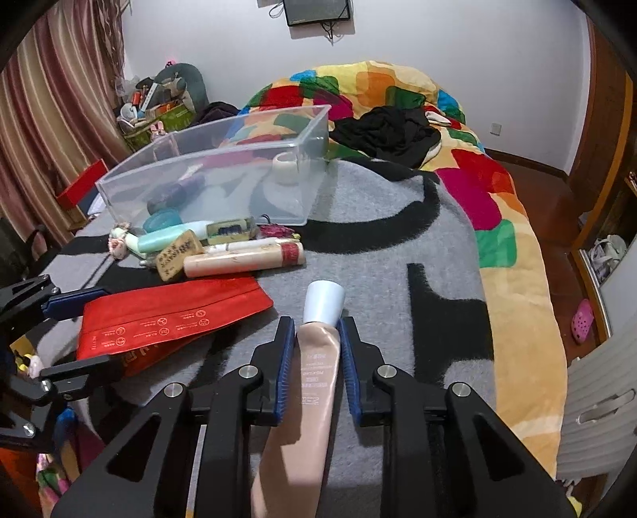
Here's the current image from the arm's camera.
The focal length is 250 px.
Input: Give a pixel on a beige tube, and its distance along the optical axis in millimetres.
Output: (314, 382), 101 millimeters
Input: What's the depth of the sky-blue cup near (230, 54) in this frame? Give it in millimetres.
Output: No sky-blue cup in this image.
